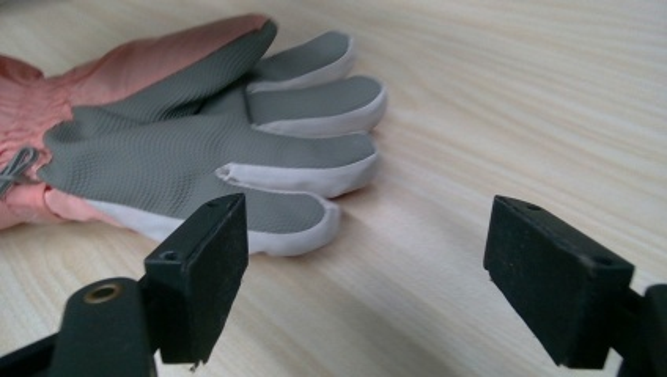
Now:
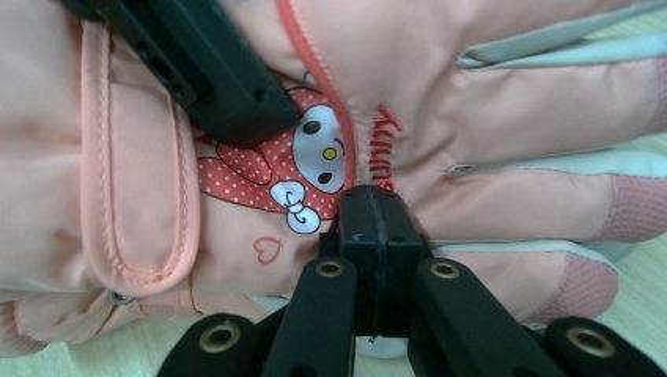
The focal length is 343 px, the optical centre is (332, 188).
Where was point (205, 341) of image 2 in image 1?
on the gripper
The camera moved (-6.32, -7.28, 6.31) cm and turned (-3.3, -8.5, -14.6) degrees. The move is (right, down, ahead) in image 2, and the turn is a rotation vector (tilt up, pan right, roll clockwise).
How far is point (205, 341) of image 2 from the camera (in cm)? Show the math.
Match in image 1: it moves with the camera, so can't triangulate
Estimated depth ≈ 5.5 cm
